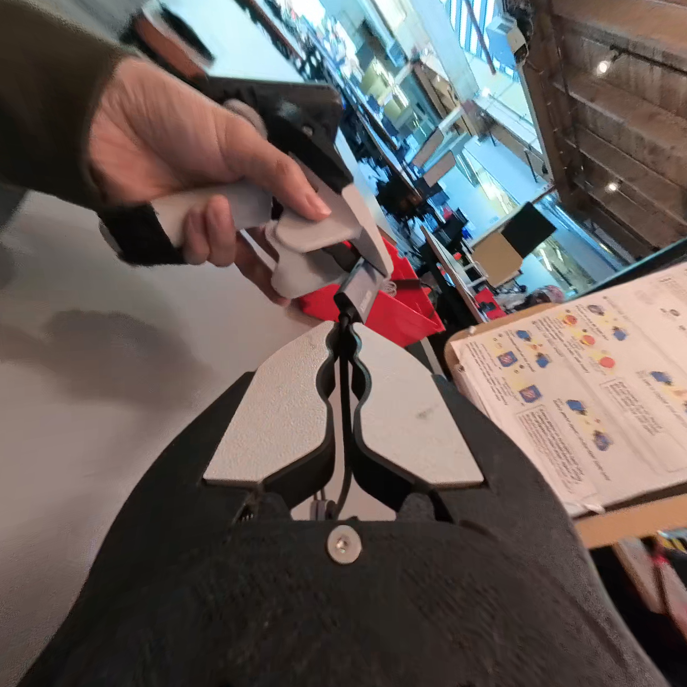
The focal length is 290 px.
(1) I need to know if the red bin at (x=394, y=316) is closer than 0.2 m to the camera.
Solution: no
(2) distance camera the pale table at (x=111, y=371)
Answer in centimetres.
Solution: Maybe 20.6 cm.
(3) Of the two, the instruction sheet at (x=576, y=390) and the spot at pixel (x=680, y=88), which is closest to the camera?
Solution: The instruction sheet at (x=576, y=390), it seems.
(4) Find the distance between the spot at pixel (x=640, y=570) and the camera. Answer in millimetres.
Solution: I'd estimate 1200 mm.
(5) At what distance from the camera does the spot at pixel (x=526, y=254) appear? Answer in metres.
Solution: 1.813 m from the camera.
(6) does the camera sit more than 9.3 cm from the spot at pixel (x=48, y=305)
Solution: yes
